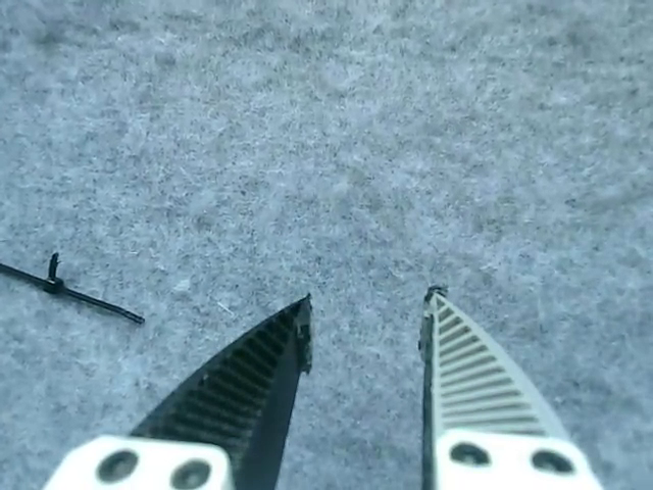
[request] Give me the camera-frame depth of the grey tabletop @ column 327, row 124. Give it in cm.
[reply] 15.4 cm
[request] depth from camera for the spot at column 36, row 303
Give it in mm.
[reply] 162 mm
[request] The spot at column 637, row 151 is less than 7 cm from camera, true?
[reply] no
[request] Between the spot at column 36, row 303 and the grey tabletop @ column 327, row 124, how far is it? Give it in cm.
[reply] 11.9 cm
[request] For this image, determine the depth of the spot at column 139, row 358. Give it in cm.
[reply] 15.7 cm
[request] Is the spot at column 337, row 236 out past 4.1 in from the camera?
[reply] yes
